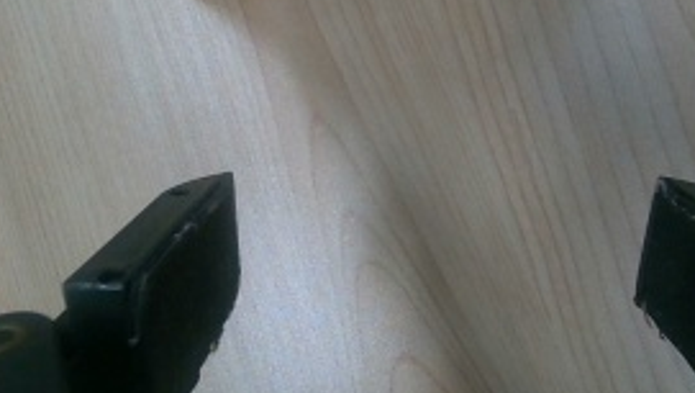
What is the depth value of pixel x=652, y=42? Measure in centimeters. Estimated at 15.2 centimeters.
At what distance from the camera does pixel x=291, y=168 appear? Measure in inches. Close to 6.5 inches.
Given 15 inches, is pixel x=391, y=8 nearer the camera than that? Yes
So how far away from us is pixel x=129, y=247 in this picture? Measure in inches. The camera is 2.9 inches from pixel x=129, y=247.
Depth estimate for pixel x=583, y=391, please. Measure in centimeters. The camera is 15.1 centimeters from pixel x=583, y=391.
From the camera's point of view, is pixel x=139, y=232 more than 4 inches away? No
